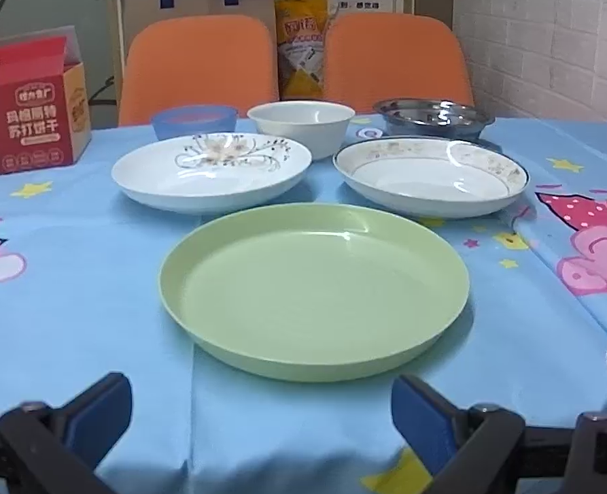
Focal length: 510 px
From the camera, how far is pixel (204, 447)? It's 7.6 in away.
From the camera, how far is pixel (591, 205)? It's 16.5 in away.
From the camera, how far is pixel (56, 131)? It's 20.1 in away.
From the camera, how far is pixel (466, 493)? It's 2.7 in away.
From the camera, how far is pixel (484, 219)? It's 15.4 in away.
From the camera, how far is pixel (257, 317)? It's 10.8 in away.
